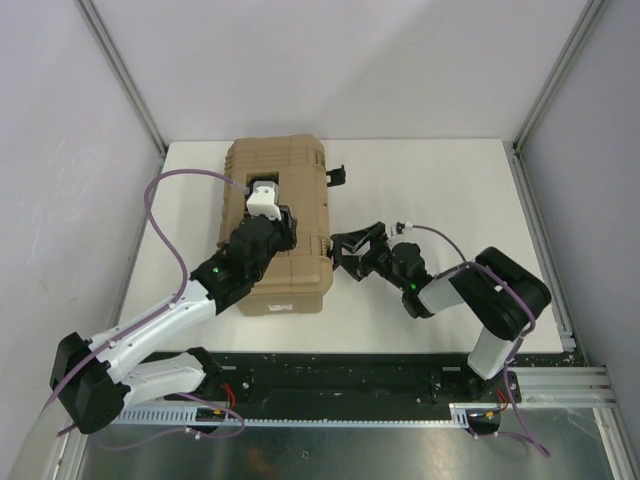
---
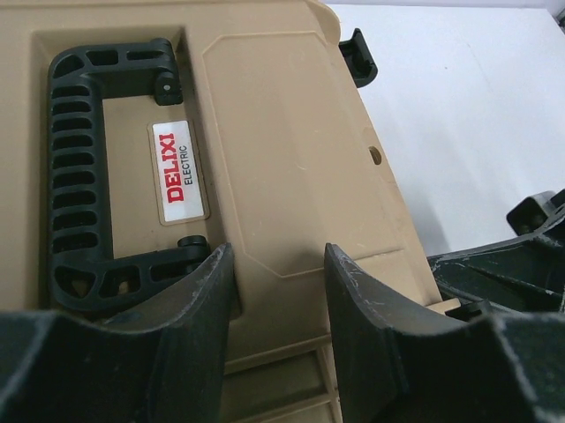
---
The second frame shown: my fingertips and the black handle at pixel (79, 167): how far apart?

10 cm

